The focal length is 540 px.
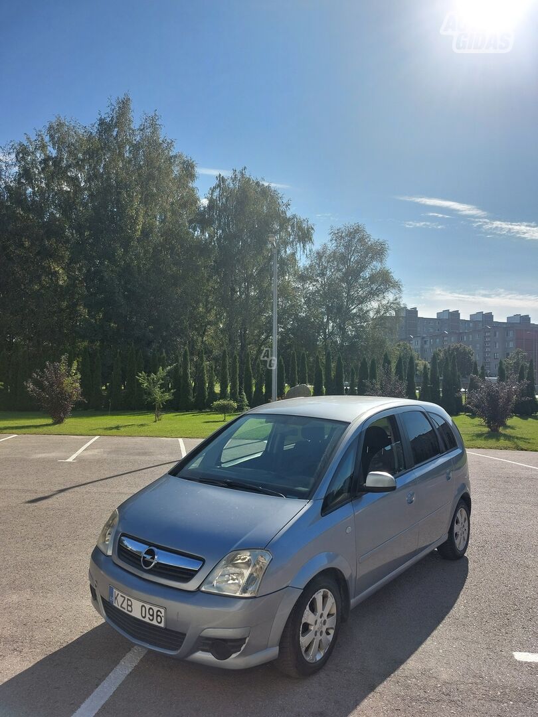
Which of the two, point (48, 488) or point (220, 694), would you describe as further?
point (48, 488)

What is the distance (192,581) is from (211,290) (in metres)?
37.0

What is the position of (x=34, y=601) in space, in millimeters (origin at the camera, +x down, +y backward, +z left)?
(2009, -4449, 1938)

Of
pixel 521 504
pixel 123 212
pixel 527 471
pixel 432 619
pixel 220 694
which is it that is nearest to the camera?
pixel 220 694

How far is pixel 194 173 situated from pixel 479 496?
35.4 m

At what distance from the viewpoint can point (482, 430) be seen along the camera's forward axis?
21.3 metres

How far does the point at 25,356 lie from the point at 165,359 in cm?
766

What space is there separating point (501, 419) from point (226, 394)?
52.5 feet

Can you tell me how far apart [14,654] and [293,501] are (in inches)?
83.6

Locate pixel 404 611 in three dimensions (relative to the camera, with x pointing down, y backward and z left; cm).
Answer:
(207, -438, -110)

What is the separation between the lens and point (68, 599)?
4.51 meters

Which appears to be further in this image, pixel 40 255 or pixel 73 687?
pixel 40 255

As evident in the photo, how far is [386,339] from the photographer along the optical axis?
43875mm

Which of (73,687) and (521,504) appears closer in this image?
(73,687)

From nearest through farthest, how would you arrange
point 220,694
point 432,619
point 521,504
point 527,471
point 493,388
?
point 220,694
point 432,619
point 521,504
point 527,471
point 493,388

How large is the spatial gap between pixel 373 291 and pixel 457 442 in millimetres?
39951

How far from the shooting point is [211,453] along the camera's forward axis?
473 cm

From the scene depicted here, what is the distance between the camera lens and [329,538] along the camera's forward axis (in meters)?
3.52

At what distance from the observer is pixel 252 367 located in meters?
44.3

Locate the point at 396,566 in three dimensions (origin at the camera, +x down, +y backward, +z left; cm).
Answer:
(169, -437, -103)

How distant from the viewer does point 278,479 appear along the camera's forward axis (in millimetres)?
4023

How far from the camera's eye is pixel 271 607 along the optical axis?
311 cm

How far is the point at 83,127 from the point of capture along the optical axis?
35.3m
